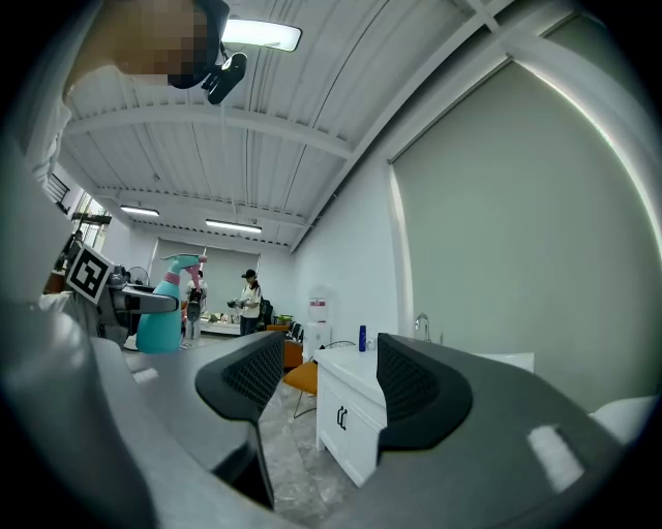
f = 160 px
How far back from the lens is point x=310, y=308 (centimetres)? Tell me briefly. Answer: Looking through the camera, point x=310, y=308 is about 189.9cm away.
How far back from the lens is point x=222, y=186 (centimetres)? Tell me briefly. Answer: Looking through the camera, point x=222, y=186 is about 220.6cm away.
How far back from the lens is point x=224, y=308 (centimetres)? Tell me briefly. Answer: Looking through the camera, point x=224, y=308 is about 381.8cm away.
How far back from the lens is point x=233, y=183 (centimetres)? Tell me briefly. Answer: Looking through the camera, point x=233, y=183 is about 216.0cm away.
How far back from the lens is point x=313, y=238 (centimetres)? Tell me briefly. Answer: Looking through the camera, point x=313, y=238 is about 314.1cm away.
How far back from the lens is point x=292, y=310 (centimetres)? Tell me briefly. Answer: Looking through the camera, point x=292, y=310 is about 441.4cm away.
